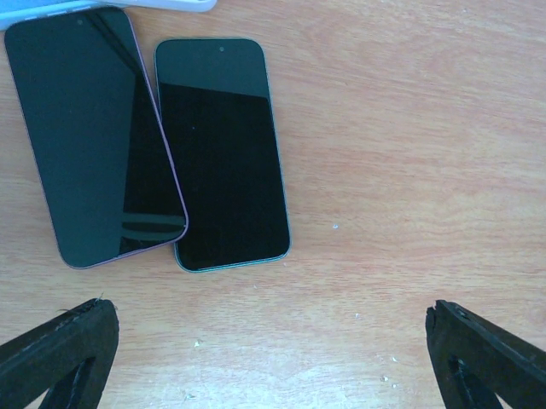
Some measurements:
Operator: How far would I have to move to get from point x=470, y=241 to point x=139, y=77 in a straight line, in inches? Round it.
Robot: Approximately 10 inches
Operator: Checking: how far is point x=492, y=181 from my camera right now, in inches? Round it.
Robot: Approximately 11 inches
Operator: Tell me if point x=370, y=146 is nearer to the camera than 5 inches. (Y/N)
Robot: N
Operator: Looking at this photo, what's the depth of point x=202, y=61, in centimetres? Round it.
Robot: Approximately 21 centimetres
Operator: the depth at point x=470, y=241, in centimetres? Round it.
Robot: Approximately 25 centimetres
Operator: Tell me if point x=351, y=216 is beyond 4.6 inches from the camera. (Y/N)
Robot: Y
